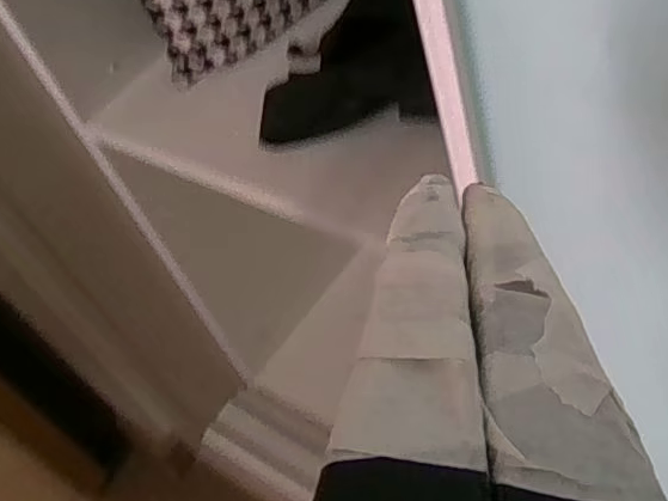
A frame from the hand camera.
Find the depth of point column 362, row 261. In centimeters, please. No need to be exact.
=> 108 centimeters
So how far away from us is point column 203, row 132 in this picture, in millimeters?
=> 650 millimeters
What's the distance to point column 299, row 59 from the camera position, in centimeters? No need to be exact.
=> 67 centimeters
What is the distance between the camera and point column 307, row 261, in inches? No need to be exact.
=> 40 inches
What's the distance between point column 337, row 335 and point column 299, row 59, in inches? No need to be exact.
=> 18 inches
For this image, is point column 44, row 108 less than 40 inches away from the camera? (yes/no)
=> yes
